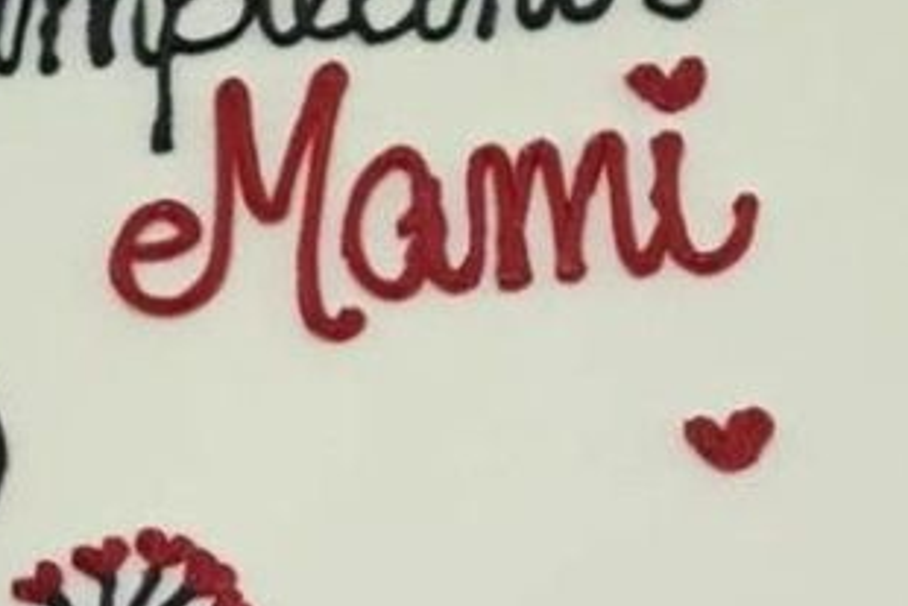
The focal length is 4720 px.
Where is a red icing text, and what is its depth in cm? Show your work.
Pixel: (417, 215)
Edge pixels: (124, 221), (757, 209)
Apparent span = √((757 - 124)² + (221 - 209)²) = 633 px
Real span ≈ 7.9 cm
Depth = focal length · real span / apparent span = 4720 · 7.9 / 633 = 58.9 cm
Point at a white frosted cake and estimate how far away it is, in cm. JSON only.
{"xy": [393, 584], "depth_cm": 55.8}
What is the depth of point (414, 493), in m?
0.565
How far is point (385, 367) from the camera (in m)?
0.577
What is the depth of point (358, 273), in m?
0.587
